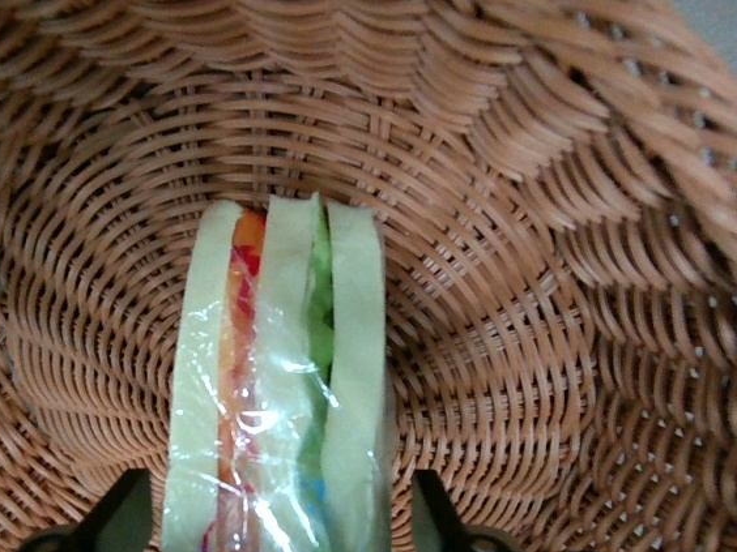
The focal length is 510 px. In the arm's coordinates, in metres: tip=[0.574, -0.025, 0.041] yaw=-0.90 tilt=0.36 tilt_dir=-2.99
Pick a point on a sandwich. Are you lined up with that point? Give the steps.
Sandwich: at (273, 431)
Spot straight below the gripper: (301, 431)
Error right in the picture: about 0.007 m (measured parallel to the ground, though from here the point appears left of the landing spot)
Error up in the picture: about 0.048 m
Picture right, in the arm's axes = (cos(yaw), sin(yaw)) = (cos(-0.90), sin(-0.90)) = (0.622, -0.783)
Picture up, in the arm's axes = (-sin(yaw), cos(yaw)) = (0.783, 0.622)
Move = error right * picture right + error up * picture up = 0.007 * (0.622, -0.783) + 0.048 * (0.783, 0.622) = (0.042, 0.024) m
Goal = tip + move = (0.574, -0.025) + (0.042, 0.024) = (0.616, -0.001) m
Length of the move = sqrt(0.042^2 + 0.024^2) = 0.048 m
Lined up (within 0.02 m)? 0.048 >= 0.02, so no
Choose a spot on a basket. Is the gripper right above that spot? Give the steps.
Basket: at (528, 261)
Spot straight below the gripper: (301, 431)
Error right in the picture: about 0.068 m
Error up in the picture: about 0.070 m
Picture right, in the arm's axes = (cos(yaw), sin(yaw)) = (cos(-0.90), sin(-0.90)) = (0.622, -0.783)
Picture up, in the arm's axes = (-sin(yaw), cos(yaw)) = (0.783, 0.622)
Move = error right * picture right + error up * picture up = 0.068 * (0.622, -0.783) + 0.070 * (0.783, 0.622) = (0.097, -0.010) m
Goal = tip + move = (0.574, -0.025) + (0.097, -0.010) = (0.671, -0.035) m
Length of the move = sqrt(0.097^2 + (-0.010)^2) = 0.098 m
Lined up (within 0.02 m)? 0.098 >= 0.02, so no
